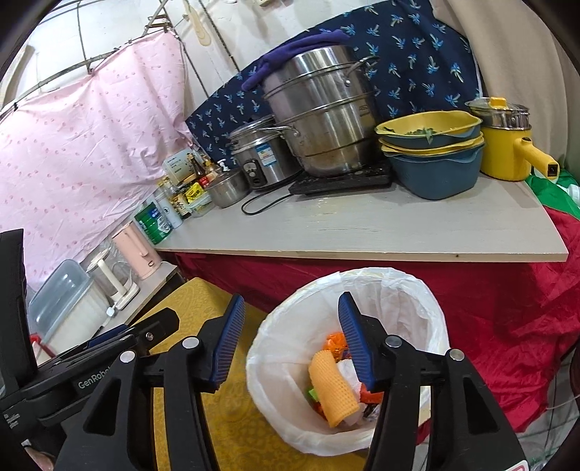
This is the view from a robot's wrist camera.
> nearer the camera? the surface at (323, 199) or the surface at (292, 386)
surface at (292, 386)
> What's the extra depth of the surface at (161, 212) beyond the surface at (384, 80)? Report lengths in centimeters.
37.8
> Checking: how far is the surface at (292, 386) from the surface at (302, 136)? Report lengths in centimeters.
51.3
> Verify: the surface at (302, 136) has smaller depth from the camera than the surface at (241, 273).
Yes.
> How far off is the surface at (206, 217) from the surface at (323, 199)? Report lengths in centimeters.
56.5
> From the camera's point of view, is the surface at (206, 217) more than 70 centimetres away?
Yes.
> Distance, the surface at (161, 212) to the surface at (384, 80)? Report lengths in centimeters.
113.6
